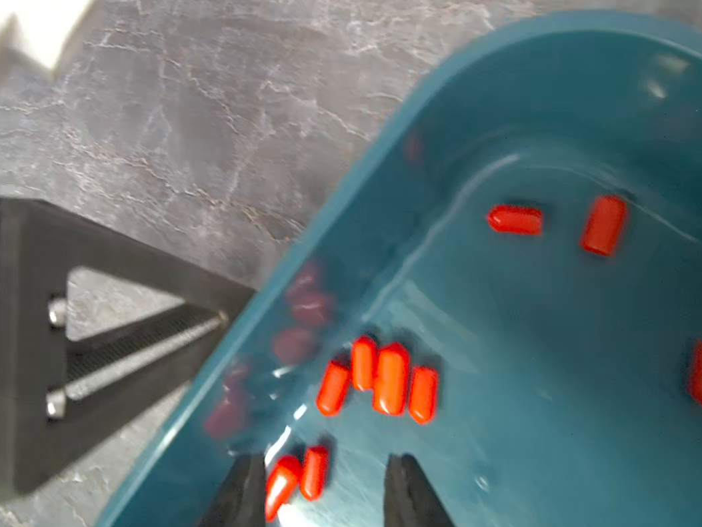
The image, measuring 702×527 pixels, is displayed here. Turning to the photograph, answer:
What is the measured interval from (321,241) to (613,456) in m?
0.116

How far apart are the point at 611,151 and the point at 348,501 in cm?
15.2

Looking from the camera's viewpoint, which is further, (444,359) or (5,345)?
(444,359)

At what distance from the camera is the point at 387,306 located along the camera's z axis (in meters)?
0.183

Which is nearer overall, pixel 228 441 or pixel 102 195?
pixel 228 441

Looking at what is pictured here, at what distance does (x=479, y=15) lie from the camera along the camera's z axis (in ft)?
0.614

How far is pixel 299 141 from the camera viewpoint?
20.6cm

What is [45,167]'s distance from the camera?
25.7cm

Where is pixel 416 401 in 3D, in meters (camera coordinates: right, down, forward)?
(0.024, 0.047, 0.175)

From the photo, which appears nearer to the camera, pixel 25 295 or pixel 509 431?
pixel 25 295

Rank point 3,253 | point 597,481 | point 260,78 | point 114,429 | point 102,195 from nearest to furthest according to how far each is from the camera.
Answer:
point 3,253 → point 114,429 → point 597,481 → point 260,78 → point 102,195

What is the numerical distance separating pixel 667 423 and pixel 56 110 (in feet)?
1.086

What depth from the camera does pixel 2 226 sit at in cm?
9.0

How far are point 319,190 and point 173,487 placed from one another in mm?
120

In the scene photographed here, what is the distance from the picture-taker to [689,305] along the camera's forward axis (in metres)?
0.155

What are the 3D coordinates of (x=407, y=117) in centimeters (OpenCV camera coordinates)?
(1.6, -4.0, 13.0)

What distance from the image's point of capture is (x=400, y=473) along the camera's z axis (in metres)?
0.096

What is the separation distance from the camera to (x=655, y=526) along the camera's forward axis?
153 mm

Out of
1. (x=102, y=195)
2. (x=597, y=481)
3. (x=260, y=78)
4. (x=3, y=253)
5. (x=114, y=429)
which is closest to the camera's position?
(x=3, y=253)

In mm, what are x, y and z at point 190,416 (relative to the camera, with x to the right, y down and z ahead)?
(-48, 42, 133)

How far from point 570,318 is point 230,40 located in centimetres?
19.8

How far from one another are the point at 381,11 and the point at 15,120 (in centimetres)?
24.4

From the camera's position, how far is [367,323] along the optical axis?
7.27 inches
